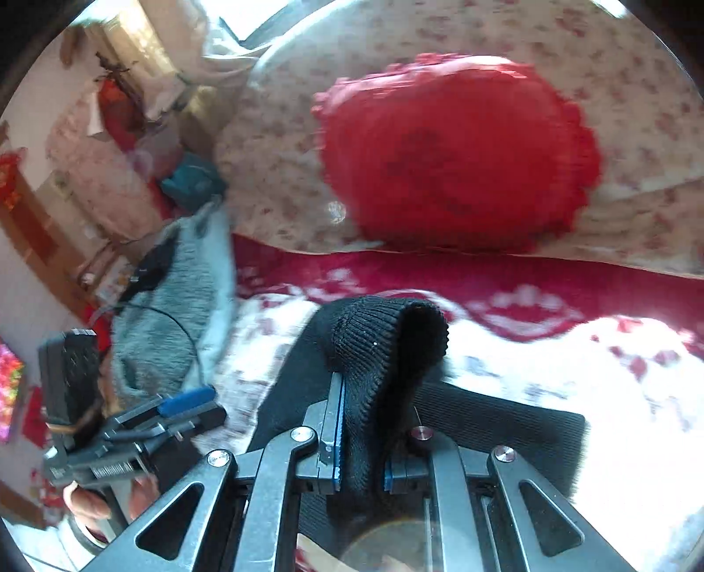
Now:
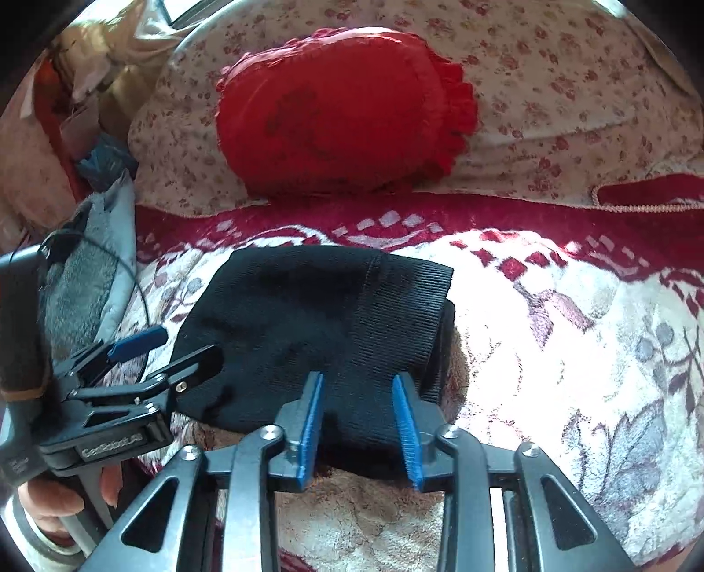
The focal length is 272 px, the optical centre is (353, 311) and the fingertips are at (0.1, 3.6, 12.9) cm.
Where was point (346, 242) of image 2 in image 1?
[481, 322]
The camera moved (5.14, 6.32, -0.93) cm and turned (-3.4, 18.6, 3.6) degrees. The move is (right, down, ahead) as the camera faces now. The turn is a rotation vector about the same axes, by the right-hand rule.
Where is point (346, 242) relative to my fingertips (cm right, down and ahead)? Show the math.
In image 1: (481, 322)
Lens distortion: small
Without the rotation = (481, 322) rotated by (3.4, -18.6, -3.6) degrees = (384, 301)
Shift in y = 301 - 242 = 59 px
Pixels from centre = 301 - 311 = -10 px
Depth = (focal length × move down - pixels from centre × move ahead) / shift = (272 × 6.32 - (-10) × (-0.93)) / 59 = (1719.04 - 9.3) / 59 = 1709.74 / 59 = 29.0 cm
Right of the camera ≈ -0.9 cm
Down from the camera ≈ -7.5 cm
From the fingertips = (right, down, depth) - fingertips = (-0.9, -7.5, 29.0) - (0.1, 3.6, 12.9) = (-1.0, -11.1, 16.1) cm
Between the fingers? no
